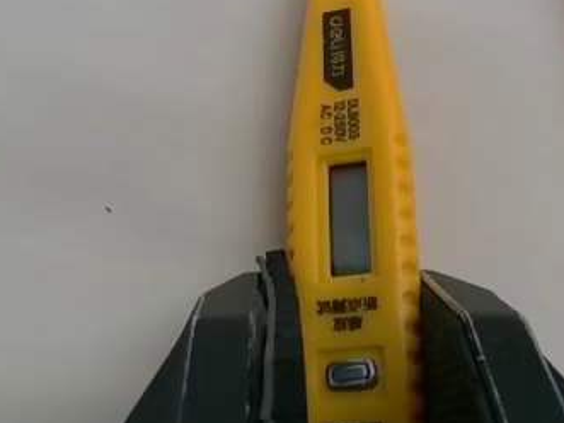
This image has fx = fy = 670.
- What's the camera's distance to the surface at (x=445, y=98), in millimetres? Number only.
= 114
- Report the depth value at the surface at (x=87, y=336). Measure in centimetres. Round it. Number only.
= 10
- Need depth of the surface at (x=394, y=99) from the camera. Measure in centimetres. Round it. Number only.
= 11
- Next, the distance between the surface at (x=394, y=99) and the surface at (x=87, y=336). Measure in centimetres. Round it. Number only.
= 6
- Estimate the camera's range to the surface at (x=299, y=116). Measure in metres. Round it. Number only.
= 0.11
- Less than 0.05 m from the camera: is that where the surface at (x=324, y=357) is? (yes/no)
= No
